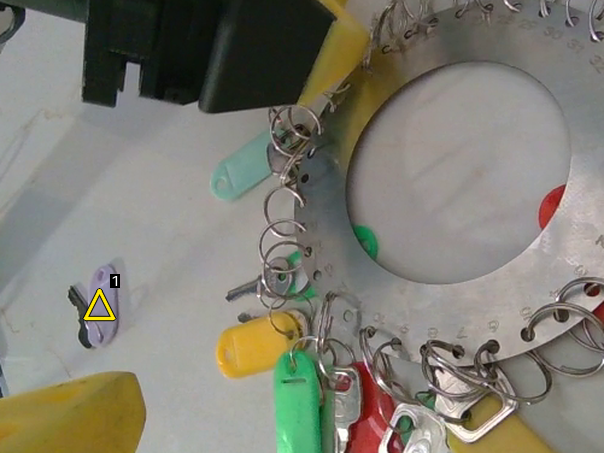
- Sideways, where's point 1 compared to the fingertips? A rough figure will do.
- Best guess: 16 cm to the left.
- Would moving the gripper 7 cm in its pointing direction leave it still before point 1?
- yes
